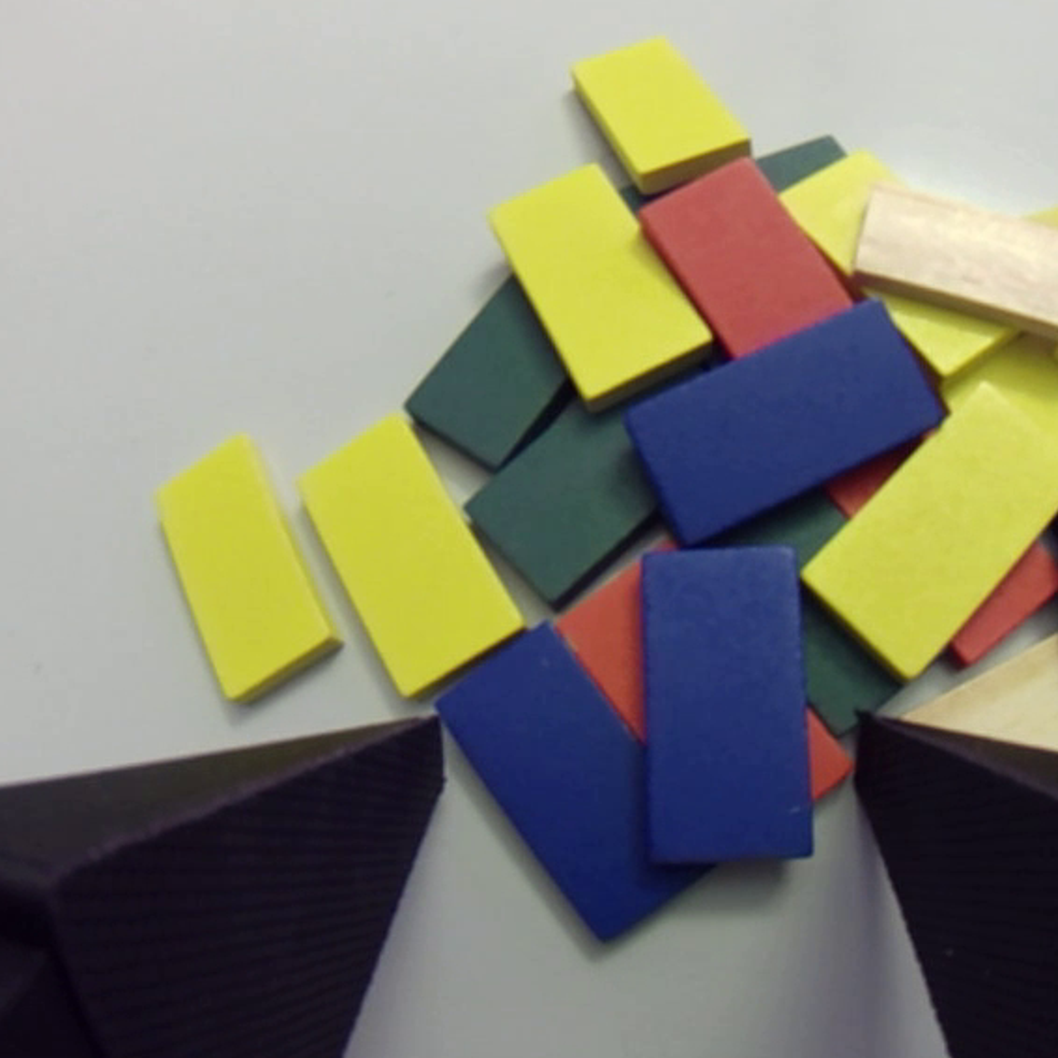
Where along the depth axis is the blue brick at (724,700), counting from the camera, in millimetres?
about 110 mm
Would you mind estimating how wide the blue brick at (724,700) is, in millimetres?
about 21 mm
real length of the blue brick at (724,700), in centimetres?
about 4.2 cm
